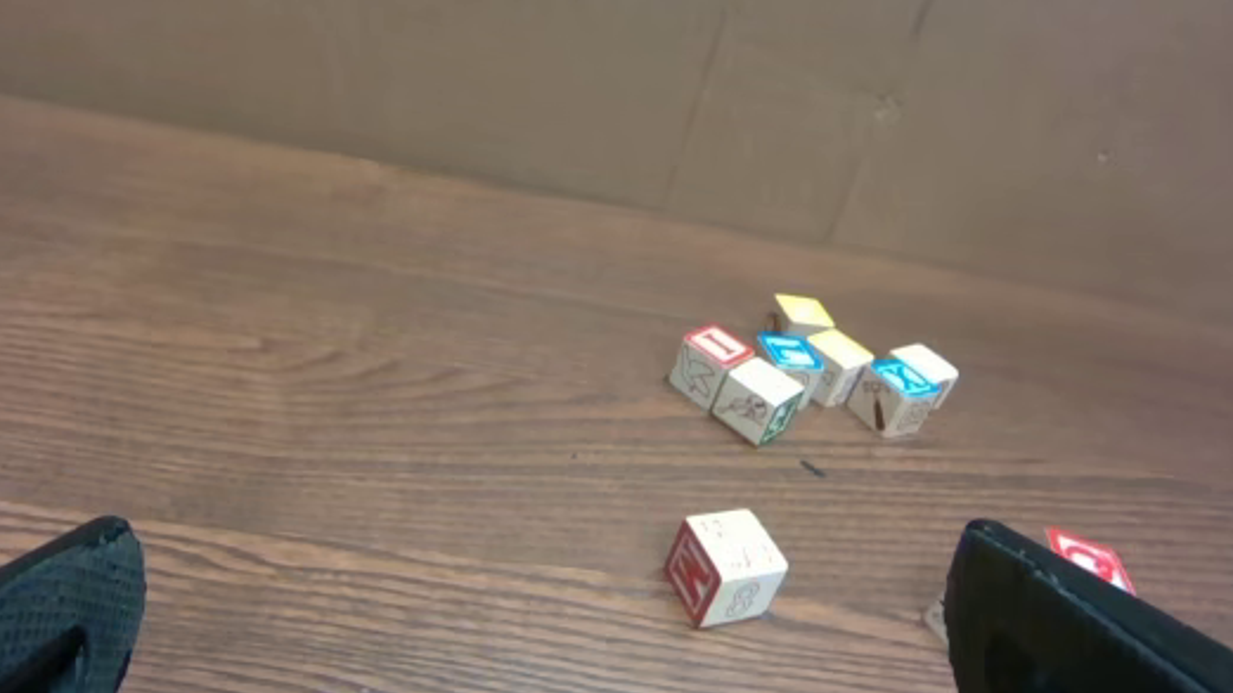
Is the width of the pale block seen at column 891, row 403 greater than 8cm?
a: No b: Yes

a

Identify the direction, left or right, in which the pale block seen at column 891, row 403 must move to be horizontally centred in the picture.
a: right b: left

b

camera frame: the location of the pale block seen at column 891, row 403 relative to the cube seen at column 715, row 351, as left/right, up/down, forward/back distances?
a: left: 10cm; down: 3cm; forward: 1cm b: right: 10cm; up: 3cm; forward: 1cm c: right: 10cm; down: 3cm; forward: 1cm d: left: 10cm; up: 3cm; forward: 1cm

c

